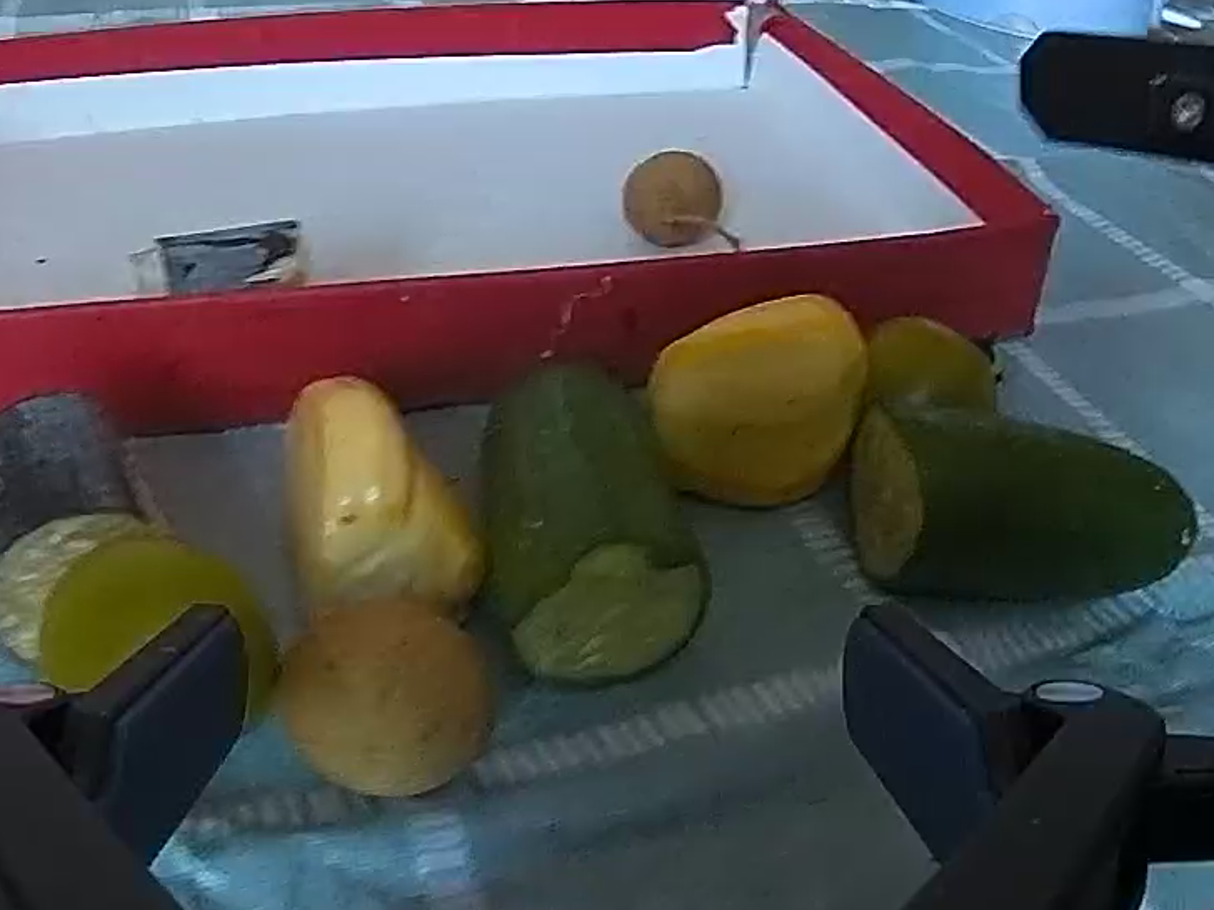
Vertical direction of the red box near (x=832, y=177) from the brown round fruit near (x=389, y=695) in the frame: up
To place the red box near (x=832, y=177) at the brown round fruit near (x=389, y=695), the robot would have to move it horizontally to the left in the image.
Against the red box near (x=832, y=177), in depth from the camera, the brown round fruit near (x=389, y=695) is closer.
